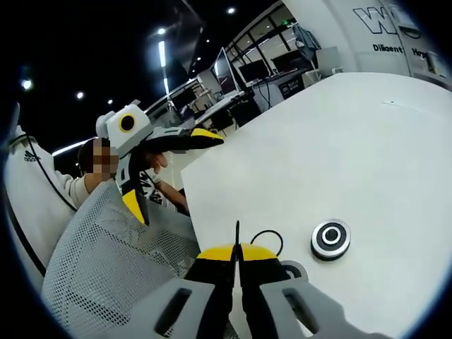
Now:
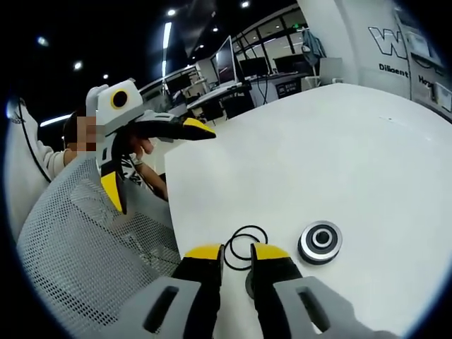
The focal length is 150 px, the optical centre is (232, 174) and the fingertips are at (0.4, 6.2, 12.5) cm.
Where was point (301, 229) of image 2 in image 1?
[311, 228]
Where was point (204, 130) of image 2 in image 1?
[211, 138]
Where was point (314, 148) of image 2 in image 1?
[319, 147]
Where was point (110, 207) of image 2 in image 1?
[134, 226]
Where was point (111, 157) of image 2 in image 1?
[130, 177]
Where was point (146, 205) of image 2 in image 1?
[169, 221]
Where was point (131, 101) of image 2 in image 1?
[138, 123]
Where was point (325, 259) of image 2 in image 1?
[335, 255]
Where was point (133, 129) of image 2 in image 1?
[146, 147]
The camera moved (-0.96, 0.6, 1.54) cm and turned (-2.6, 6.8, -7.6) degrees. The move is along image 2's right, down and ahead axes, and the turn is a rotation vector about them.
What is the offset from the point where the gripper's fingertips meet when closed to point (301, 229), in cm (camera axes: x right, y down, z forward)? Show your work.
Same point in image 1: (311, 228)
Lens distortion: too large to triangulate
Depth by eye ≈ 14.4 cm
Right of the camera ≈ 7.5 cm
Down from the camera ≈ 6.0 cm
From the fingertips = (right, down, depth) − fingertips = (7.5, 6.0, 14.4) − (0.4, 6.2, 12.5) = (7.1, -0.2, 1.9) cm
Between the fingers? no
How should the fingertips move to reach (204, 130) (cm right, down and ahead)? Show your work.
Same point in image 1: (211, 138)
Lens distortion: small
With the camera's turn undone = (211, 138) rotated by (2.6, -6.8, 7.6) degrees = (198, 126)
Parallax in x = 198 − 204 = -6 px, too small to triangulate
Depth by eye ≈ 18.8 cm
Right of the camera ≈ -3.6 cm
Down from the camera ≈ -5.8 cm
From the fingertips = (right, down, depth) − fingertips = (-3.6, -5.8, 18.8) − (0.4, 6.2, 12.5) = (-4.0, -12.0, 6.3) cm
Between the fingers? no
